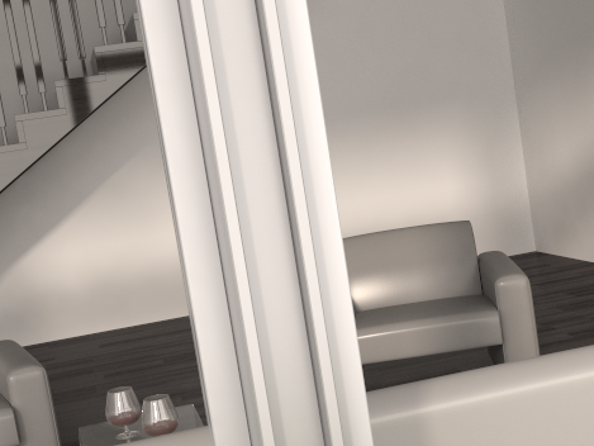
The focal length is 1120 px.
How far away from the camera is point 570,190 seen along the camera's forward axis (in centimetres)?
810

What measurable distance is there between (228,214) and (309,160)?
6.2 inches

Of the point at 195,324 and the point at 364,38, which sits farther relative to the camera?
the point at 364,38

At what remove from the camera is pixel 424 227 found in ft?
17.4

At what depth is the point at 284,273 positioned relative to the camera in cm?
164

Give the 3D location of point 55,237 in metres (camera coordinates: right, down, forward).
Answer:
(-1.73, 0.11, 8.19)

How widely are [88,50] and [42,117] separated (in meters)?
1.16

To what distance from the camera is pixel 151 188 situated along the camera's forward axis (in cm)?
830

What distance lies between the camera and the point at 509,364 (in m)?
2.31

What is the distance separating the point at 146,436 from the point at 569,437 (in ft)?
5.69

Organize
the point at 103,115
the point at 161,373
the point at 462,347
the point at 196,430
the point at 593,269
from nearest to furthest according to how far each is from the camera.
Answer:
the point at 196,430
the point at 462,347
the point at 161,373
the point at 593,269
the point at 103,115

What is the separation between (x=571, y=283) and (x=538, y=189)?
159 cm

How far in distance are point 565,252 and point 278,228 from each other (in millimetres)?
7038

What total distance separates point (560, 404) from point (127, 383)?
4317 mm

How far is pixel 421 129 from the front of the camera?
28.5 ft

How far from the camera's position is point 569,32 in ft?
25.3

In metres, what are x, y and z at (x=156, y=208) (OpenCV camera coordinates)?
(-1.03, -0.10, 8.32)

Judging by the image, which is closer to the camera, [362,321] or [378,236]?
[362,321]

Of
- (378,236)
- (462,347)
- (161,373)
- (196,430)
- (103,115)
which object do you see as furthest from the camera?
(103,115)

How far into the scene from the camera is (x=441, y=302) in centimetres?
494

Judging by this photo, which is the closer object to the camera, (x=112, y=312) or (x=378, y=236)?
(x=378, y=236)

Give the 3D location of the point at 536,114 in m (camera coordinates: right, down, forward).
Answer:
(1.82, -0.82, 8.49)

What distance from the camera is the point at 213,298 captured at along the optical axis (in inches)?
67.0
